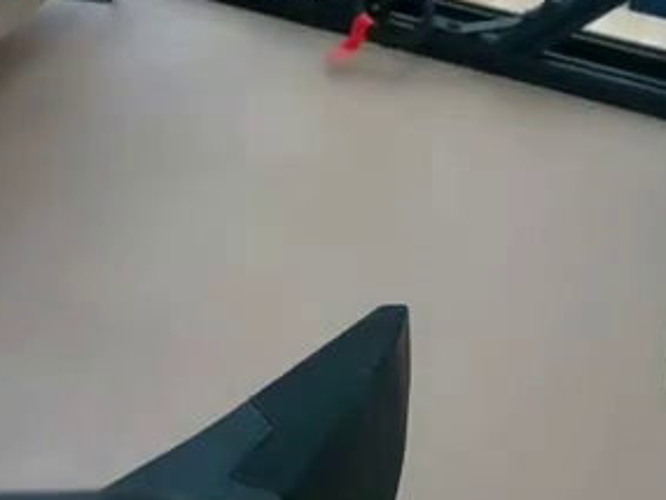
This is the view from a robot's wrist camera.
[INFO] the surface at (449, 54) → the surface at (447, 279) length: 230 mm
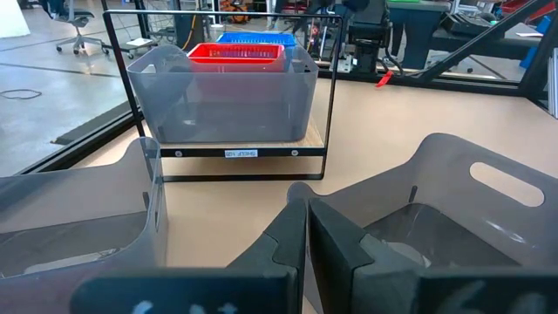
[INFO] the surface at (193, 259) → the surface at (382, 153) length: 283 mm
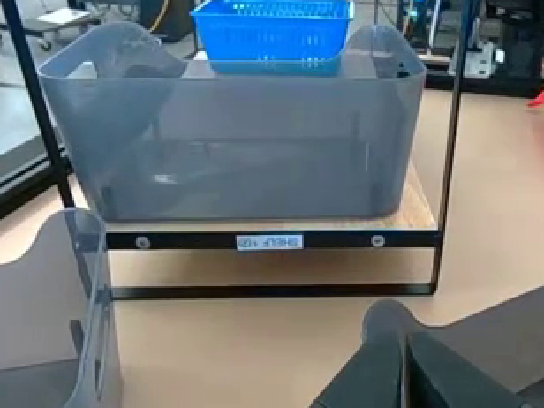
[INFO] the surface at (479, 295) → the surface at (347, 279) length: 80 mm
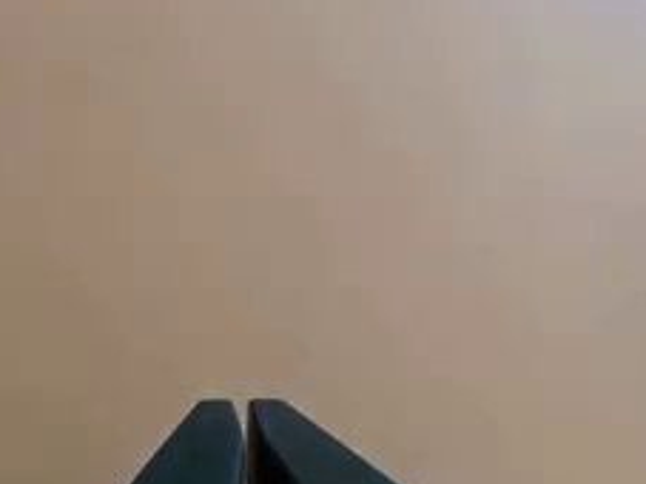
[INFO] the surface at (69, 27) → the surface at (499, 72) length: 108 mm
